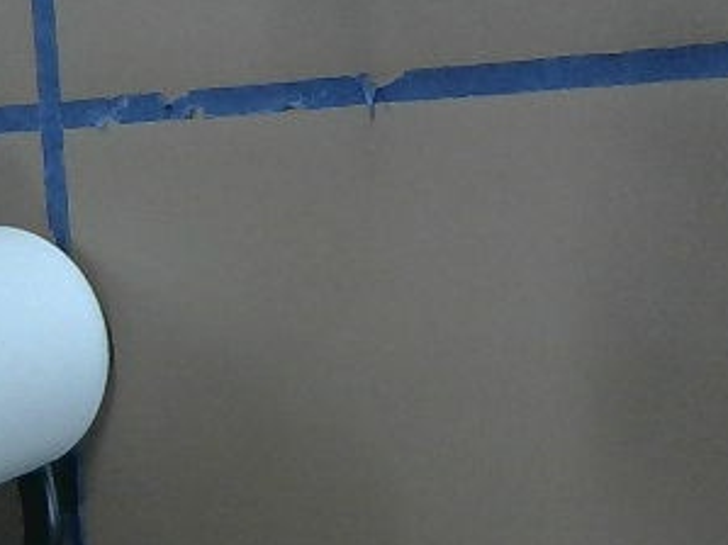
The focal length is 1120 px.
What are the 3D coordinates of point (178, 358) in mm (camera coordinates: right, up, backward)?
(-63, -29, -395)

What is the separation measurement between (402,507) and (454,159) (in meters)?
0.113

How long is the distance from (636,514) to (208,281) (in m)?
0.159

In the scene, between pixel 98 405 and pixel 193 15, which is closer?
pixel 193 15

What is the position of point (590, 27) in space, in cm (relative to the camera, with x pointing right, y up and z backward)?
(6.6, 7.2, -32.1)

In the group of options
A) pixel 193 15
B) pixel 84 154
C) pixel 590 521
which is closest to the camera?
pixel 590 521

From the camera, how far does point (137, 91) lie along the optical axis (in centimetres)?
39.1

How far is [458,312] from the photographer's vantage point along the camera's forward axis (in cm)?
34.9

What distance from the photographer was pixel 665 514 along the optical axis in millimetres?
328

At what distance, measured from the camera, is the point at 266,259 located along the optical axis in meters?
0.376

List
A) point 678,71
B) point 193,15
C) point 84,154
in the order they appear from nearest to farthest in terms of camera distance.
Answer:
point 678,71 < point 193,15 < point 84,154

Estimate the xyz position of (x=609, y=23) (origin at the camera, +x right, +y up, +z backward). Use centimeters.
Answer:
(7.1, 7.3, -31.9)

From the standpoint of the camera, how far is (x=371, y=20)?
1.150 feet

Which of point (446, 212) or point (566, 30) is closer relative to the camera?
point (566, 30)

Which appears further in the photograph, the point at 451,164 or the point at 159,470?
the point at 159,470

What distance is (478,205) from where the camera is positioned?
34.3 cm

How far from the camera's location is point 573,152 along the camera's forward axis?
328 mm

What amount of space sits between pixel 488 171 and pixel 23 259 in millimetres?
159

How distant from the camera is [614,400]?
0.331 meters

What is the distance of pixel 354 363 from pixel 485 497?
0.059 metres

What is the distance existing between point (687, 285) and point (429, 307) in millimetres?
81

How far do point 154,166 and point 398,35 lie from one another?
0.100 metres

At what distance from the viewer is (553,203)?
1.089 ft
